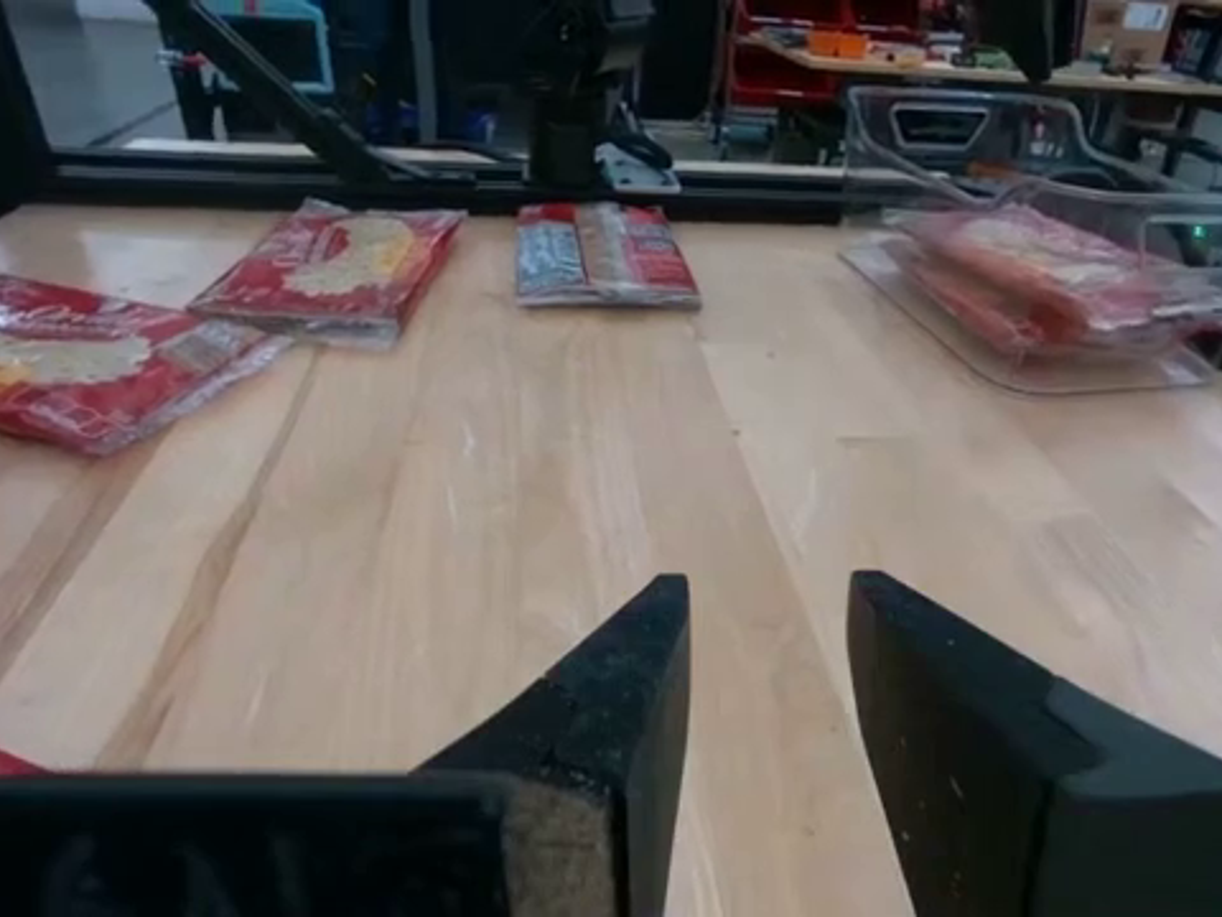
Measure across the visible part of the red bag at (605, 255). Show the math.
True size: about 9.9 cm
Edges: (518, 255), (681, 255)
Size in pixels = 681 - 518 = 163 px
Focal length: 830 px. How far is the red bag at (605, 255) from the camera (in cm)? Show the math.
Depth = focal length * true size / size in pixels = 830 * 9.9 / 163 = 50.4 cm
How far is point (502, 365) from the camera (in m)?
0.395
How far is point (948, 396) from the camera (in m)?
0.407
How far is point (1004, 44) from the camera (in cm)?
46.2
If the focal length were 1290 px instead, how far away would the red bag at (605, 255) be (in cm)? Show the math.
Depth = focal length * true size / size in pixels = 1290 * 9.9 / 163 = 78.3 cm
